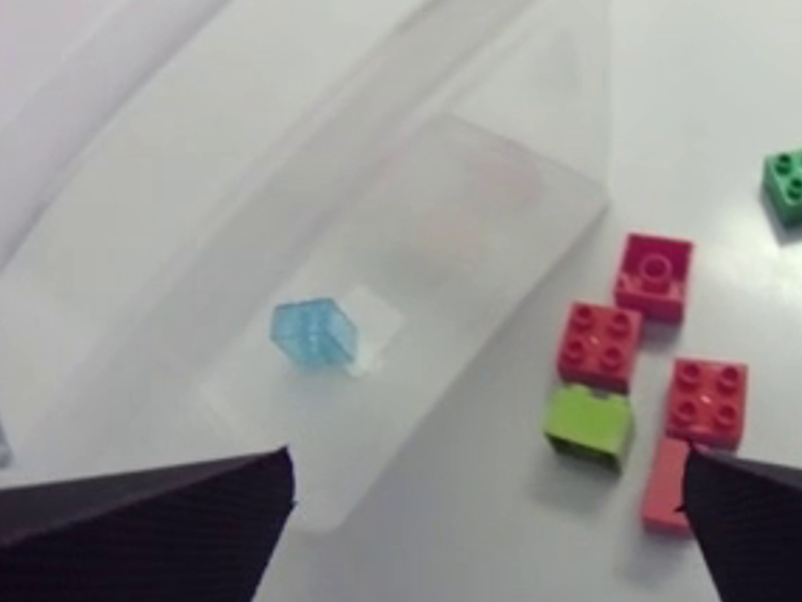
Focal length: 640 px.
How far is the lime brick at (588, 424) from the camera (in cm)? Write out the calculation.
True span ≈ 3.4 cm
Opposite edges: (548, 414), (632, 435)
Span in pixels = √((632 − 548)² + (435 − 414)²) = 87 px
Depth = focal length × true span / span in pixels = 640 × 3.4 / 87 = 25.0 cm
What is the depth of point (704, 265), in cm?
29.2
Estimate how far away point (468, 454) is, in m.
0.279
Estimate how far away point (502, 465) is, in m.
0.272
